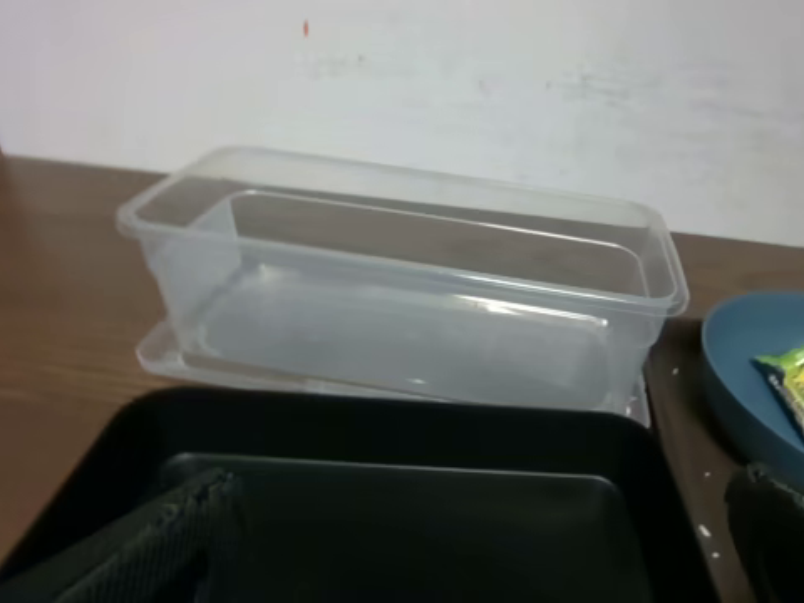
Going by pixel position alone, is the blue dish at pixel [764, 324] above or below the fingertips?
above
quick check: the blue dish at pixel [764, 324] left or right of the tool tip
right
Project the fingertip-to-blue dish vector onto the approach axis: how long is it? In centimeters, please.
28.7 cm
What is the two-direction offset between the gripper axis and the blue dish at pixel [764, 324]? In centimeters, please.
21.1 cm to the right and 12.1 cm down
